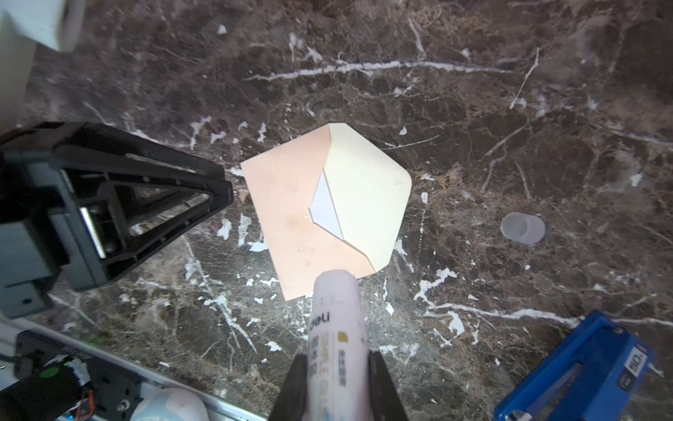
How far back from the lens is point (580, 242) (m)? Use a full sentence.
From the lens, point (580, 242) is about 0.230 m away.
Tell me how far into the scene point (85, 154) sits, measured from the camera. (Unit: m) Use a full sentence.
The depth of point (85, 154) is 0.109 m.
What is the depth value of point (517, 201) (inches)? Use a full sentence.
The distance from the camera to point (517, 201) is 9.3 in.
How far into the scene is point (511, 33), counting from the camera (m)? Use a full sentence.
Along the camera's viewing axis, point (511, 33) is 0.225 m out.
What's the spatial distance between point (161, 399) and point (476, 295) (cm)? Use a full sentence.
The 3D distance between point (161, 399) and point (476, 295) comes to 38.5 cm.
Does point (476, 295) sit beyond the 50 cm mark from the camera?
No
